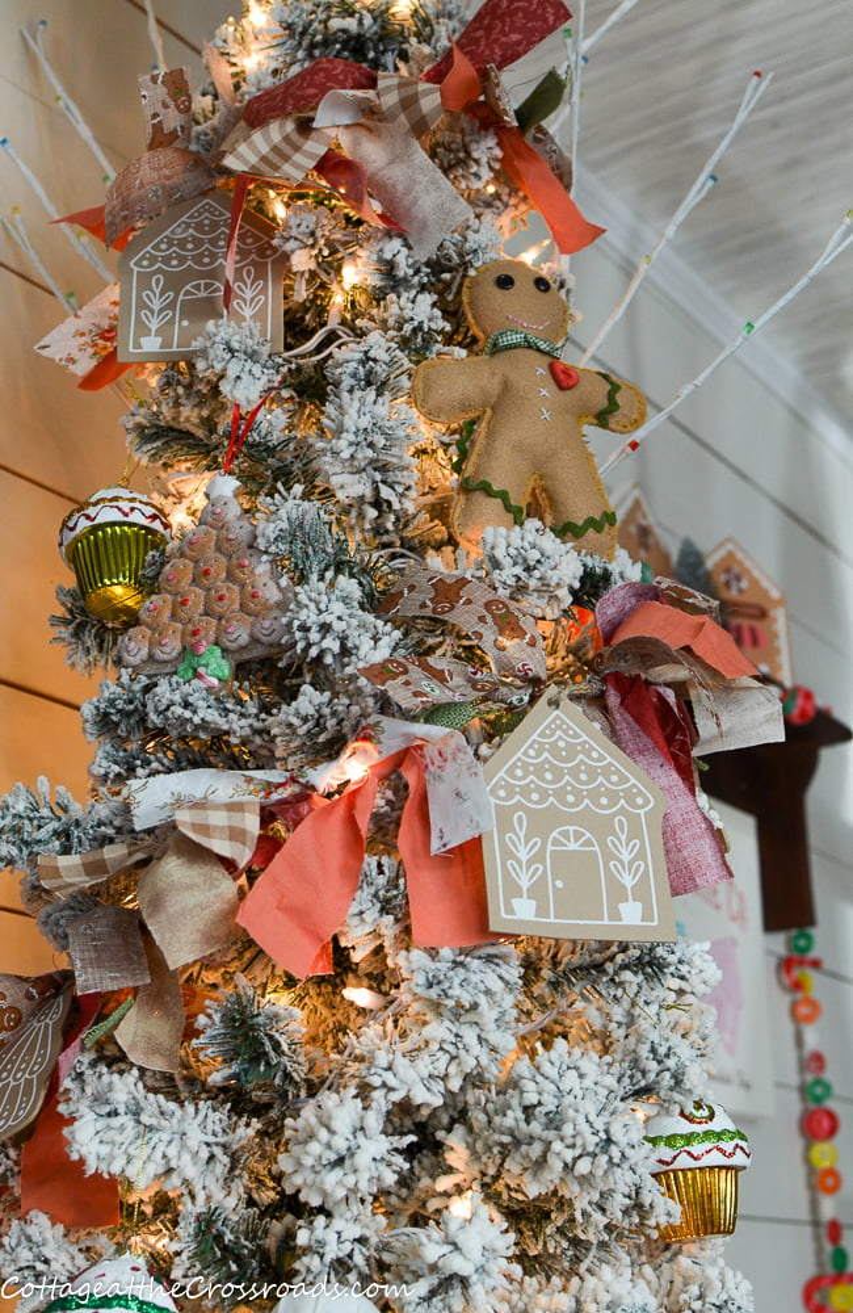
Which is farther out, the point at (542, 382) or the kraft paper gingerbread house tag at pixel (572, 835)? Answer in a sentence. From the camera's viewpoint, the farther of the point at (542, 382) and the kraft paper gingerbread house tag at pixel (572, 835) is the point at (542, 382).
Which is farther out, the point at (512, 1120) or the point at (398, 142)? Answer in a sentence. From the camera's viewpoint, the farther of the point at (512, 1120) and the point at (398, 142) is the point at (398, 142).
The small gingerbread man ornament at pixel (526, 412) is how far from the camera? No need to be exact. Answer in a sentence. The camera is separated from the small gingerbread man ornament at pixel (526, 412) by 127 centimetres.
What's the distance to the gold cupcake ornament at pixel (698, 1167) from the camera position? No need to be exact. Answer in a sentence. The gold cupcake ornament at pixel (698, 1167) lies at roughly 115 centimetres from the camera.
